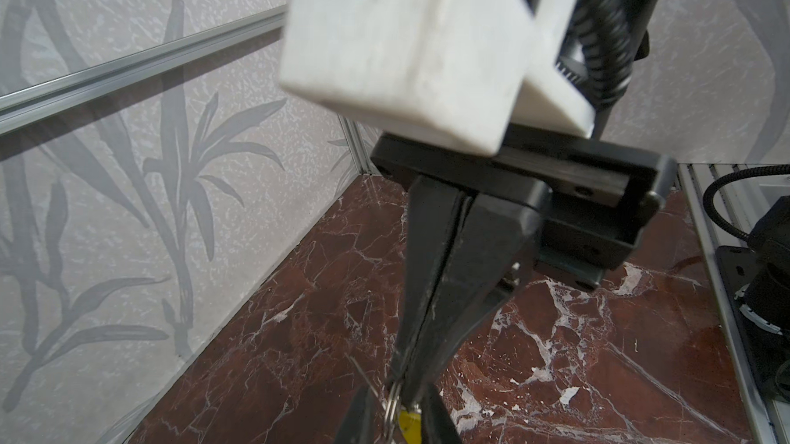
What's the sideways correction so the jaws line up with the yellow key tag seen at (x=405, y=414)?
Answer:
Right by 0.4cm.
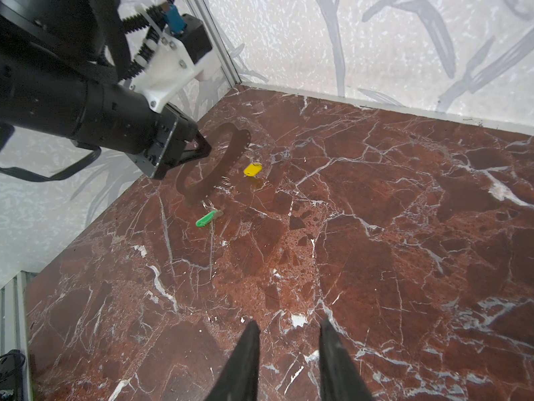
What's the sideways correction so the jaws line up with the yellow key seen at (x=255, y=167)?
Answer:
Left by 5.8cm.
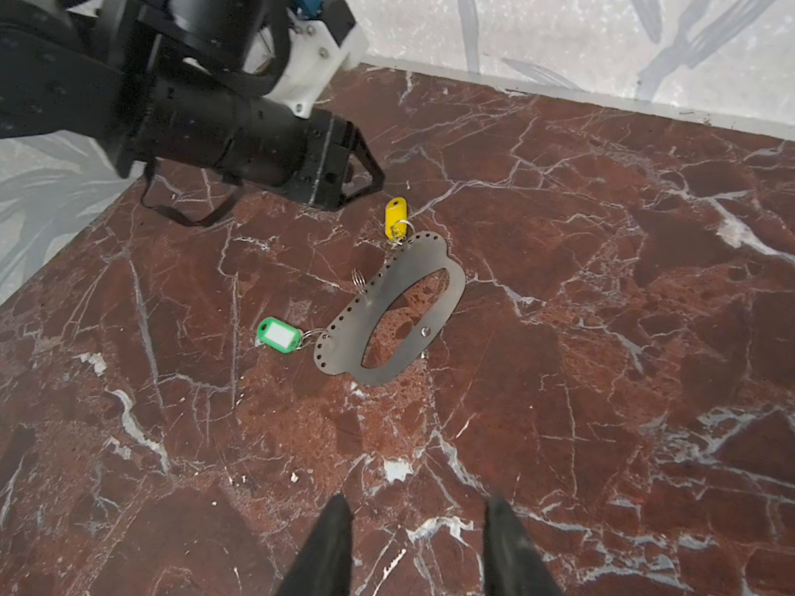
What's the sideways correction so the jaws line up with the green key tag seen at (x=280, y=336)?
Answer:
Left by 11.2cm.
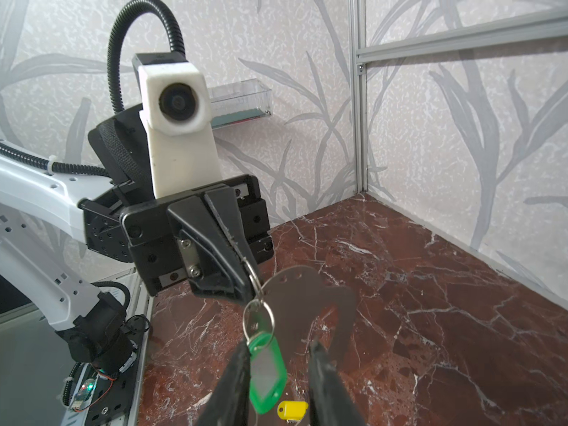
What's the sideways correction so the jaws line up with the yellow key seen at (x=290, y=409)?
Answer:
Right by 2.4cm.
